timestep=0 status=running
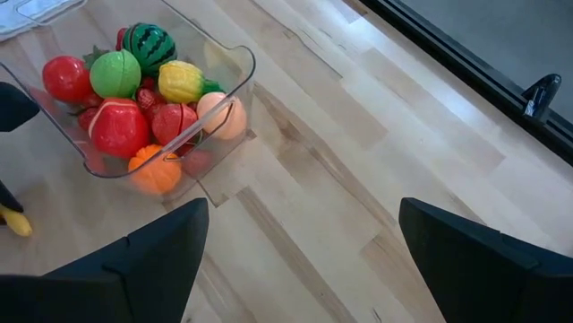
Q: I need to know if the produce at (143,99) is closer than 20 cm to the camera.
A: No
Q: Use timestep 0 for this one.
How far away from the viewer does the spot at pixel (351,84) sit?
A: 38.9 cm
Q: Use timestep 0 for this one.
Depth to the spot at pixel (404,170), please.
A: 33.9 cm
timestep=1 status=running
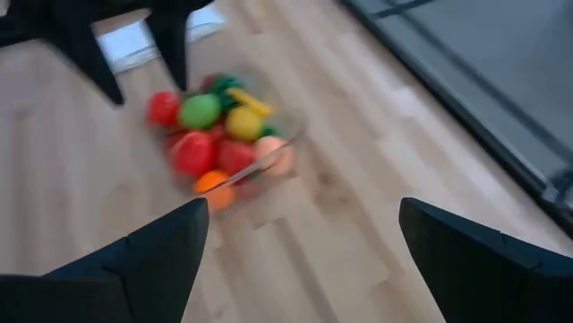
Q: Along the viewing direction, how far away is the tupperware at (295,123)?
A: 47.4 cm
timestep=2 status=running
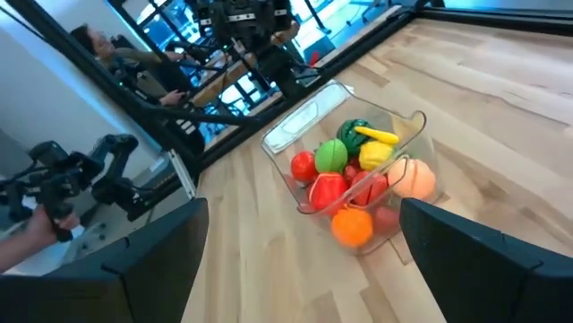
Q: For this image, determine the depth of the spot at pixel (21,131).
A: 326.8 cm
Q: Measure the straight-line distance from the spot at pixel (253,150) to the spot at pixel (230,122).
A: 11.3 cm
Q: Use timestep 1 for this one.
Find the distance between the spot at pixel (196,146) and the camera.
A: 38.4 cm
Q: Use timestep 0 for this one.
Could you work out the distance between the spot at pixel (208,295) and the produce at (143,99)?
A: 22.3 cm
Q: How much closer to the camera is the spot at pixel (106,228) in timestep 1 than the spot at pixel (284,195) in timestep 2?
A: 14.5 cm
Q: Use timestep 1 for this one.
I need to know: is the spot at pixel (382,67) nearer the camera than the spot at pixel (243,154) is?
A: No
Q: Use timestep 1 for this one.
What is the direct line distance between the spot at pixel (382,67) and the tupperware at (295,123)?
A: 20.5 cm
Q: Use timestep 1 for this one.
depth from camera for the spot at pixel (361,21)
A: 59.8 cm
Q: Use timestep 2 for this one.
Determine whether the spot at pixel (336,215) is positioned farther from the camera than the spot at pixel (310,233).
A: No
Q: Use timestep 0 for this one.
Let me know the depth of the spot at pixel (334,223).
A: 31.0 cm
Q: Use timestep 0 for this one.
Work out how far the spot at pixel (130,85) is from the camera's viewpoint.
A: 32.1 cm
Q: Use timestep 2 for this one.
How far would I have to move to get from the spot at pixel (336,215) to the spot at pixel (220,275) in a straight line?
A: 24.7 cm
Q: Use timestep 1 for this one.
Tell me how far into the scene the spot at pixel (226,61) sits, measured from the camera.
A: 55.0 cm
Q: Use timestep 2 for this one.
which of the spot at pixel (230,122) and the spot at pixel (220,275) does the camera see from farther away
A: The spot at pixel (230,122)
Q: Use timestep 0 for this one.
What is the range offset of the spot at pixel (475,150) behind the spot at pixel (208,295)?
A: 7.5 cm
